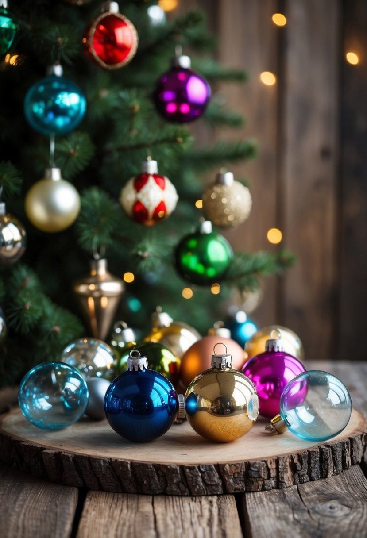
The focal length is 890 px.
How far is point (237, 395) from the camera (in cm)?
75.8
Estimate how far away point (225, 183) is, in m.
0.96
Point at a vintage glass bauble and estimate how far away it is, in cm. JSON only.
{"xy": [221, 401], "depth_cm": 75.5}
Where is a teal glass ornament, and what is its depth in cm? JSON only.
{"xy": [314, 406], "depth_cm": 75.3}
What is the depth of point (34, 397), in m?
0.79
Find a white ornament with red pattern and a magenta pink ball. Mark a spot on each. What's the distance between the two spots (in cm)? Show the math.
White ornament with red pattern: at (148, 196), depth ≈ 91.0 cm
Magenta pink ball: at (272, 378), depth ≈ 81.2 cm
Gap in the image plane ≈ 21.0 cm
Depth gap = 91.0 - 81.2 = 9.8 cm
Straight-line distance = sqrt(gap in the image plane^2 + depth gap^2) = sqrt(21.0^2 + 9.8^2) = 23.2 cm
